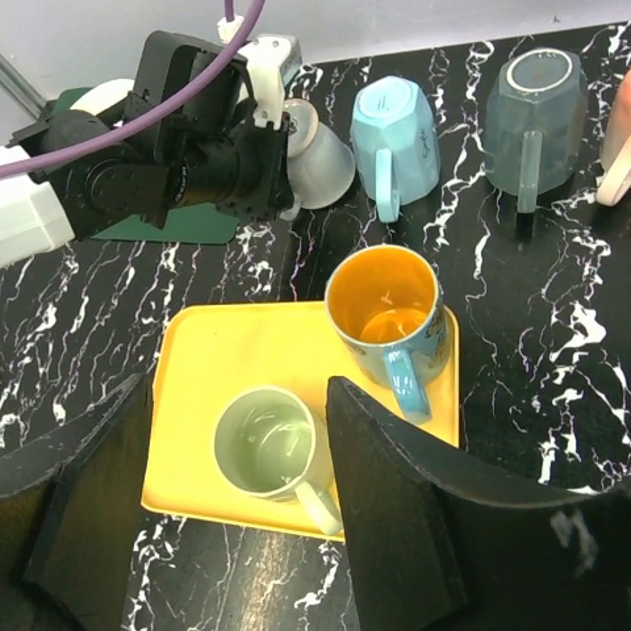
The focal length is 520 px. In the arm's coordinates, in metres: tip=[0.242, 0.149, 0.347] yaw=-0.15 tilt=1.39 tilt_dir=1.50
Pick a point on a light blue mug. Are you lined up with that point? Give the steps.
Light blue mug: pixel (392, 125)
Spot straight below the gripper: (409, 524)
Error right in the picture ≈ 0.052 m, ignoring height (the point only appears left of the landing spot because of the viewpoint)
Error up in the picture ≈ 0.321 m
Picture right, in the arm's axes = (cos(yaw), sin(yaw)) = (cos(-0.15), sin(-0.15)) = (0.989, -0.149)
Picture up, in the arm's axes = (-sin(yaw), cos(yaw)) = (0.149, 0.989)
Move = error right · picture right + error up · picture up = 0.052 · (0.989, -0.149) + 0.321 · (0.149, 0.989) = (0.099, 0.310) m
Target = tip + move = (0.242, 0.149) + (0.099, 0.310) = (0.341, 0.459) m
Distance to move = √(0.099² + 0.310²) = 0.325 m
Lined up (within 0.02 m)? 0.325 ≥ 0.02, so no
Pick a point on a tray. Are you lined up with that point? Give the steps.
Tray: pixel (222, 349)
Spot straight below the gripper: (409, 524)
Error right in the picture ≈ -0.166 m
Error up in the picture ≈ 0.186 m
Picture right, in the arm's axes = (cos(yaw), sin(yaw)) = (cos(-0.15), sin(-0.15)) = (0.989, -0.149)
Picture up, in the arm's axes = (-sin(yaw), cos(yaw)) = (0.149, 0.989)
Move = error right · picture right + error up · picture up = -0.166 · (0.989, -0.149) + 0.186 · (0.149, 0.989) = (-0.136, 0.209) m
Target = tip + move = (0.242, 0.149) + (-0.136, 0.209) = (0.106, 0.358) m
Distance to move = √((-0.136)² + 0.209²) = 0.249 m
Lined up (within 0.02 m)? 0.249 ≥ 0.02, so no
